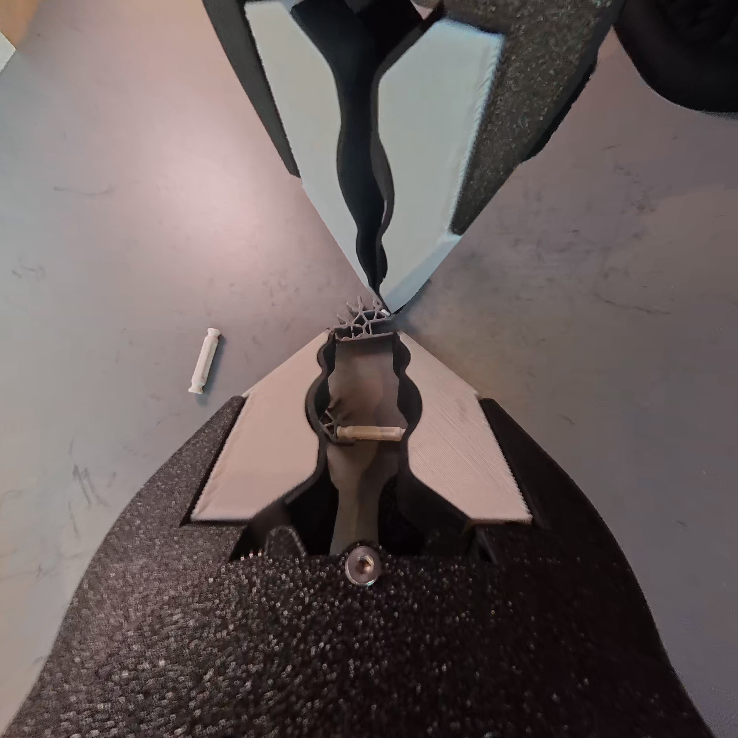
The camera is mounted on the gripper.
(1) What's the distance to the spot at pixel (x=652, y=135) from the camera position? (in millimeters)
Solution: 178 mm
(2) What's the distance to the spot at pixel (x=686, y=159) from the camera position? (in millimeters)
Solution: 172 mm
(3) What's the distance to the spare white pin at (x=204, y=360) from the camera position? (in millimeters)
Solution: 152 mm
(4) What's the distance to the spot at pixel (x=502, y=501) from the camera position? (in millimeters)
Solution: 67 mm
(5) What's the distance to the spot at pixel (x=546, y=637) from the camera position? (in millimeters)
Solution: 44 mm
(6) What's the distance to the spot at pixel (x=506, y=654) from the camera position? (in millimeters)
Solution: 43 mm
